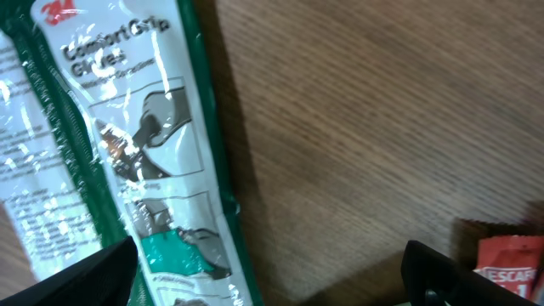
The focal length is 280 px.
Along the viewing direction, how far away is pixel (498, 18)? Approximately 11.2 centimetres.
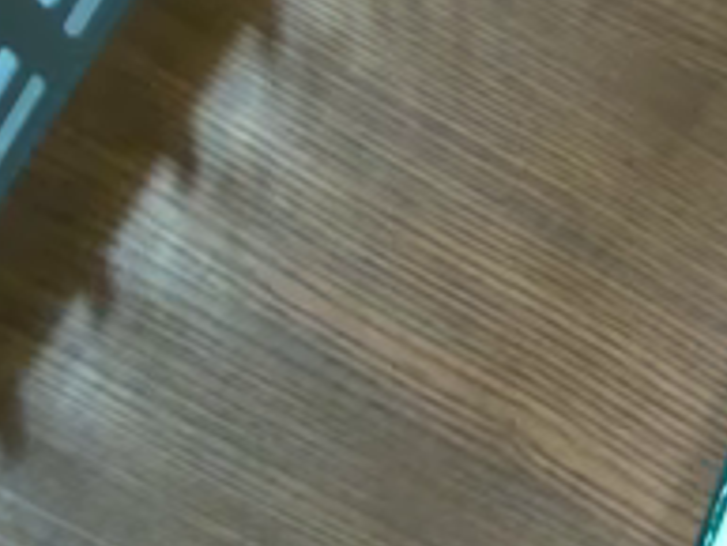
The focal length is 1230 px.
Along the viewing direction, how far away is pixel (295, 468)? Approximately 28.2 centimetres.
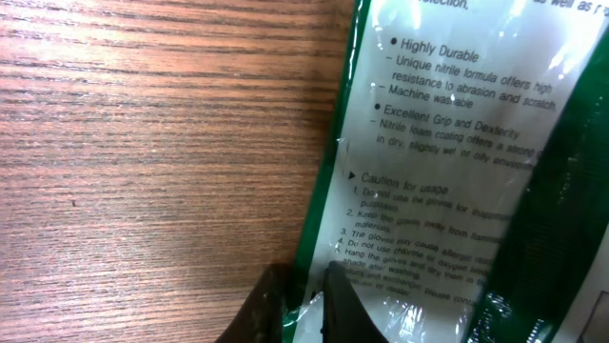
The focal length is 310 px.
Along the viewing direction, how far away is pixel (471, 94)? Approximately 8.5 centimetres.
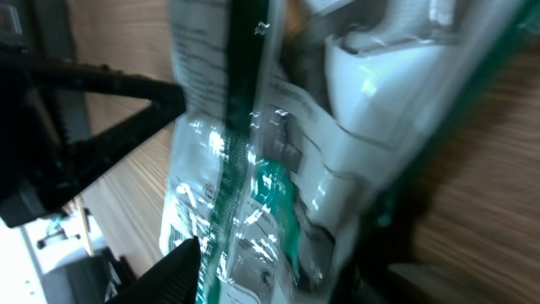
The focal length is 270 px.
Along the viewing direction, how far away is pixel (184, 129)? Approximately 14.9 centimetres.
